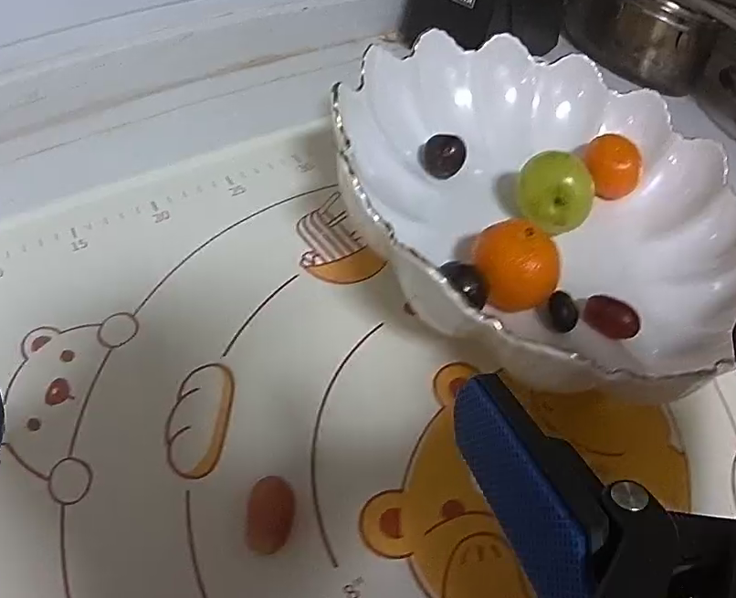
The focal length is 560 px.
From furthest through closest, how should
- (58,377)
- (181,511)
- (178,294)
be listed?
(178,294), (58,377), (181,511)

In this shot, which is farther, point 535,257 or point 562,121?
point 562,121

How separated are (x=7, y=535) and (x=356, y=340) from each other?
17.8 centimetres

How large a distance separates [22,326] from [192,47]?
252 mm

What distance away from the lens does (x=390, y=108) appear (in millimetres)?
333

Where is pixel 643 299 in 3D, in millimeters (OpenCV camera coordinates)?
(170, 6, 316)

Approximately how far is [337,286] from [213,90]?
20.5 centimetres

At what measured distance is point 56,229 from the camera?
0.896ft

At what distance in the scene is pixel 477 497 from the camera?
0.23m

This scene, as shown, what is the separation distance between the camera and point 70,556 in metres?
0.17

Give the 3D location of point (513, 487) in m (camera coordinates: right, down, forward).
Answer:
(0.027, 0.033, 0.094)

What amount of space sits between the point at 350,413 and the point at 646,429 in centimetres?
15.8

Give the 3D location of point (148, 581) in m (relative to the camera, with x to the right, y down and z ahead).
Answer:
(-0.073, 0.108, 0.178)

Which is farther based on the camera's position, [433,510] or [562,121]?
[562,121]

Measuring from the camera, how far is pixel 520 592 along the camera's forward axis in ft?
0.67

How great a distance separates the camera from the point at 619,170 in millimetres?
352

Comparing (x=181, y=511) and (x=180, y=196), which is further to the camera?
(x=180, y=196)

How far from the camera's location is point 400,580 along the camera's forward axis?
201mm

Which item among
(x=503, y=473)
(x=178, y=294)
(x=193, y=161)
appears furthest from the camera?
(x=193, y=161)

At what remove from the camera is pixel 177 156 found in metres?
0.33

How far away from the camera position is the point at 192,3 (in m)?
0.36

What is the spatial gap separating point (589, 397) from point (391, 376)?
107 millimetres

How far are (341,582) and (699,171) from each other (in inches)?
13.49
